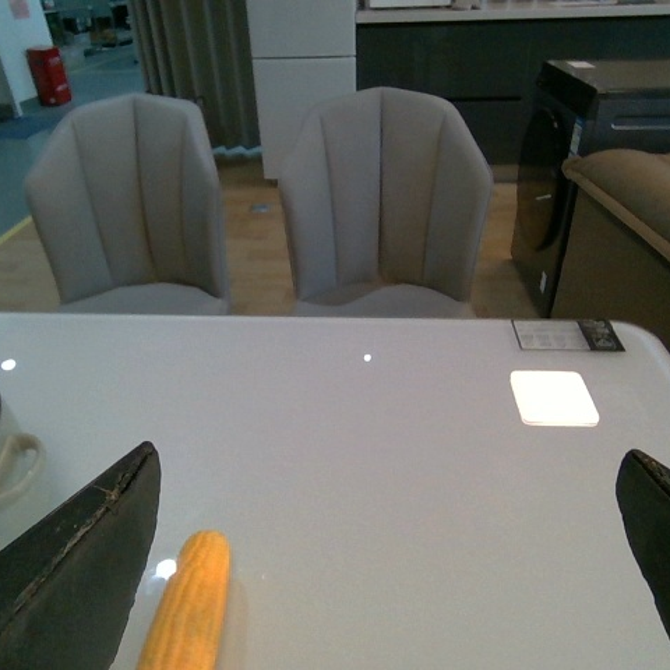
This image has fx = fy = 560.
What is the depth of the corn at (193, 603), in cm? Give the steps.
Physical span ≈ 4.5 cm
Edges: (163, 596), (225, 612)
Span in pixels = sqrt((225 - 163)^2 + (612 - 596)^2) = 64 px
Distance from the camera = focal length * physical span / span in pixels = 560 * 4.5 / 64 = 39.4 cm
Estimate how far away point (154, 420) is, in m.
0.628
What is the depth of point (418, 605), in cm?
43.5
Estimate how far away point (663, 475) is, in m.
0.090
